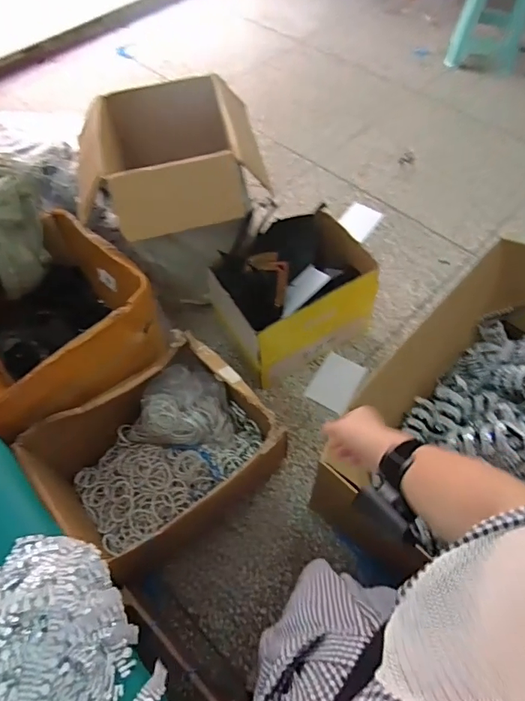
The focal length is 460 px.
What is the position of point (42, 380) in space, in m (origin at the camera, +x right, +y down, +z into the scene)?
(-0.493, 0.068, 1.027)

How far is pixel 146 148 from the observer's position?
210.9 cm

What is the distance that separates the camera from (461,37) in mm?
2326

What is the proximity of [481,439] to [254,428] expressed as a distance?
0.581 metres

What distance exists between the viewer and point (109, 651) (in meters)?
0.505

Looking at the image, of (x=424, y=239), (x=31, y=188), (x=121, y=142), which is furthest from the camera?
(x=121, y=142)

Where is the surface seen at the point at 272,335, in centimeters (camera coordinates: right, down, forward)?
(2.8, -4.0, 126.9)

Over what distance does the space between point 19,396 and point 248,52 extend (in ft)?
7.481

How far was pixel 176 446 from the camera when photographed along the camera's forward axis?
1284 mm

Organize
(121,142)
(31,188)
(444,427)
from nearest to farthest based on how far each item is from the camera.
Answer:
(444,427)
(31,188)
(121,142)

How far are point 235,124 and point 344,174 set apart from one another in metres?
0.936

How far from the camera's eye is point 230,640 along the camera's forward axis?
44.92 inches

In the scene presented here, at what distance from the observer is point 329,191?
6.433 ft

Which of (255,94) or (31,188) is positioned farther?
(255,94)

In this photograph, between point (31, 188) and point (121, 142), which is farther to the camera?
point (121, 142)

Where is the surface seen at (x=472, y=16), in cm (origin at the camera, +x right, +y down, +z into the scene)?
(103.0, -164.1, 225.5)

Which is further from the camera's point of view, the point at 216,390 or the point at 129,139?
the point at 129,139

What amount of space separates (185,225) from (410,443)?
3.313 feet

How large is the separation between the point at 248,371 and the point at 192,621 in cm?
72.2

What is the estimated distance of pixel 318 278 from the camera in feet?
4.684

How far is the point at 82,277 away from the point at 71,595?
3.602 feet

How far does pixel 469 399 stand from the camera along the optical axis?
1204 millimetres

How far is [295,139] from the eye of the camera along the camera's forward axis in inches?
83.33
